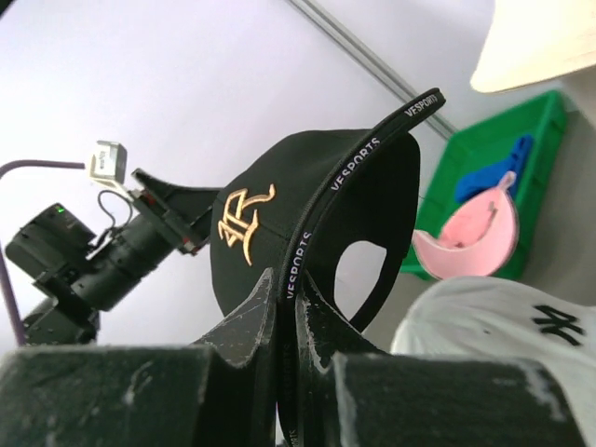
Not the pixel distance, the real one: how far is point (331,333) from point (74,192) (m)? 0.792 m
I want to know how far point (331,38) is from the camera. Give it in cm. 83.7 cm
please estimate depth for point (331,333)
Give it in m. 0.083 m
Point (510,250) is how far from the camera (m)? 0.505 m
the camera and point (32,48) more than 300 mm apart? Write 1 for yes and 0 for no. 1
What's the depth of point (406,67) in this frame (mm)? 829 mm
